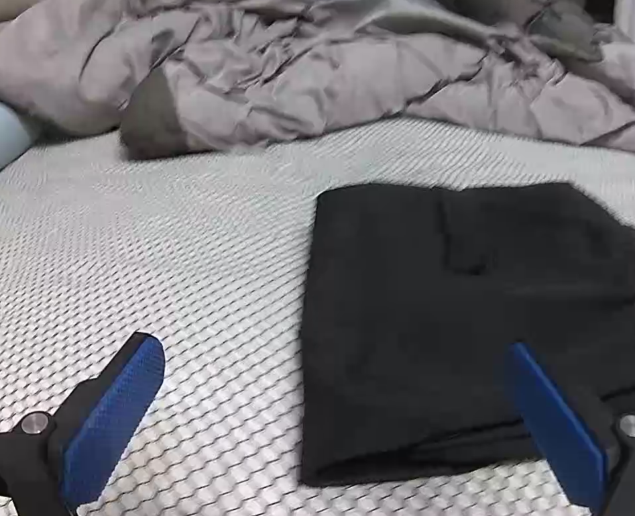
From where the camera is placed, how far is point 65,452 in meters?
0.062

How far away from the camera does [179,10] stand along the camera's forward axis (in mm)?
781

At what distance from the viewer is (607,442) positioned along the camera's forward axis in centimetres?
6.1

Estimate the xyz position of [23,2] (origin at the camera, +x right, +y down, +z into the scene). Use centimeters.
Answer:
(-113.4, -93.0, 100.2)

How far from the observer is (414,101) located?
0.786 metres

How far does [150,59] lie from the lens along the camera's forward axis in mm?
742

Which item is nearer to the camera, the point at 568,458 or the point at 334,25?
the point at 568,458

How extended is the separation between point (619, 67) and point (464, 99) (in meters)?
0.391

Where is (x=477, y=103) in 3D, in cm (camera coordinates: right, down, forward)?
(33.4, -32.1, 75.9)

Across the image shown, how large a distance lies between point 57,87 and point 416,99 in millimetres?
753

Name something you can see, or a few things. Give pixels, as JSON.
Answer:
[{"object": "grey comforter", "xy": [345, 81]}]

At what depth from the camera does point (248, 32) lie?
825mm

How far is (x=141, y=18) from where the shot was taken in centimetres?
77.0

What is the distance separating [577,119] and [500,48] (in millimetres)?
242

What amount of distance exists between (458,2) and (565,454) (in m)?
1.083

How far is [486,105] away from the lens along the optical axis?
754 millimetres
